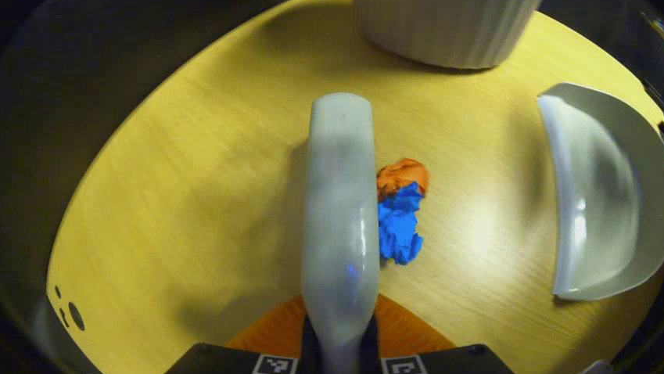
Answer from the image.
Please tell me the depth of the blue paper wad at column 400, row 228 as seen from the camera. Roughly is fine.
13cm
How far does the pale grey broom at column 339, row 208 lie from the point of view of this shot? Roughly is fine.
11cm
I want to know how far the orange wad at column 401, row 174 is from the camera. Roughly is fine.
14cm
Depth reading at the point at column 217, row 249? Roughly is fine.
16cm
Kindly provide the distance between the orange wad at column 401, row 174 and the pale grey broom at column 339, row 208. Roughly is fine.
5cm
what is distance of the point at column 491, row 167 to the camera
Roughly is fine.
16cm
How far does the camera sit from the point at column 507, row 26? Roughly is fine.
12cm
Does the point at column 464, row 97 lie farther from the camera than the point at column 292, row 349? Return a boolean.
True
